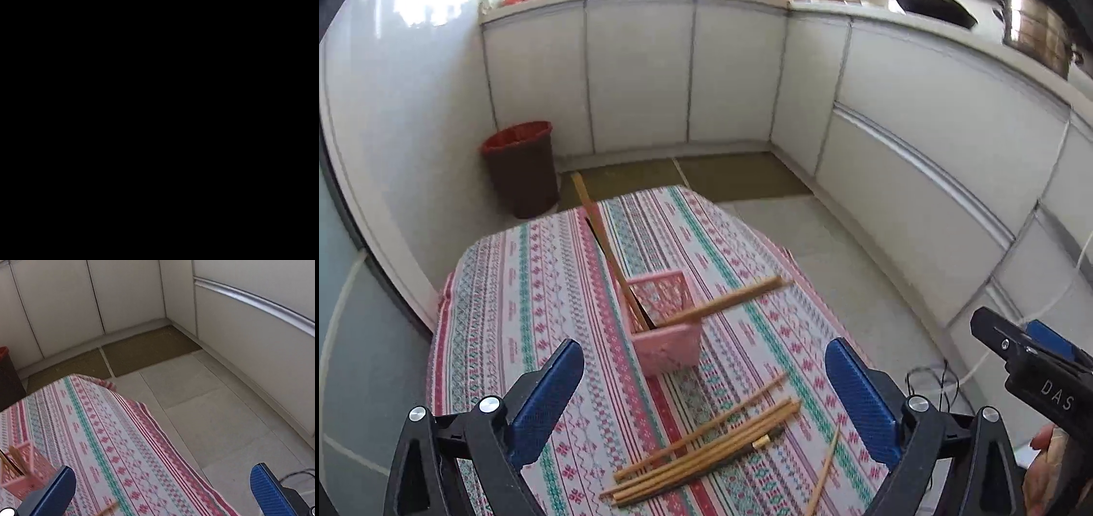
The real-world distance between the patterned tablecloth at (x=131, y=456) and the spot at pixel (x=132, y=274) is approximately 107.9 centimetres.
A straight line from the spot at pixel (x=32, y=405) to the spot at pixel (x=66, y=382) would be 12.4 centimetres long.
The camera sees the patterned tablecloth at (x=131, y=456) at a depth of 39.1 centimetres.
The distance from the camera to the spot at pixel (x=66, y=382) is 60.5 centimetres.
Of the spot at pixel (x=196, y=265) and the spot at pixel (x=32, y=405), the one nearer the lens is the spot at pixel (x=32, y=405).
